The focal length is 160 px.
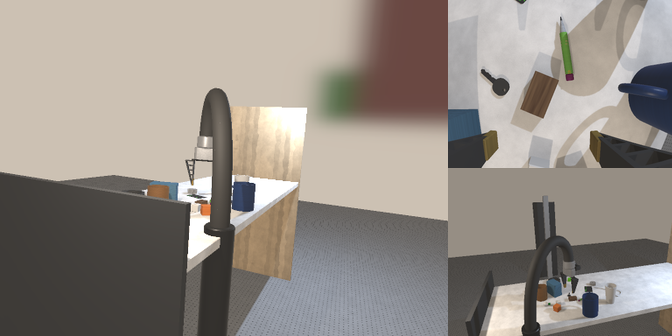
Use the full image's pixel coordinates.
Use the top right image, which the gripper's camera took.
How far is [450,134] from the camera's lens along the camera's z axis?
0.432 ft

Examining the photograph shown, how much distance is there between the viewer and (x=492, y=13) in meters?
0.20

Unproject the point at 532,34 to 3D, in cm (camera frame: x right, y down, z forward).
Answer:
(-3.7, -6.7, 20.5)

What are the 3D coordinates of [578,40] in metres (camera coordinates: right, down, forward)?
(0.025, -0.059, 0.207)

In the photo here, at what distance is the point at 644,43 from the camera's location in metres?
0.21

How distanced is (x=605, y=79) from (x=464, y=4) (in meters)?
0.25

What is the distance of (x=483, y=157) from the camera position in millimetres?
96

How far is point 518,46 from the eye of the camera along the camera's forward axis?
0.20m

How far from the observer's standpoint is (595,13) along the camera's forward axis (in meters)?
0.21

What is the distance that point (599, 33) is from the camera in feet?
0.68

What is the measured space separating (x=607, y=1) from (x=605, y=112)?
0.526 ft

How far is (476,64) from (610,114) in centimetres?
20.2

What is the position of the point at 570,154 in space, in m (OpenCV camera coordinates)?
(0.015, 0.099, 0.209)

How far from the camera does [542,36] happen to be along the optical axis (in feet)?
0.67

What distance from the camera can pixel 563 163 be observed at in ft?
0.69
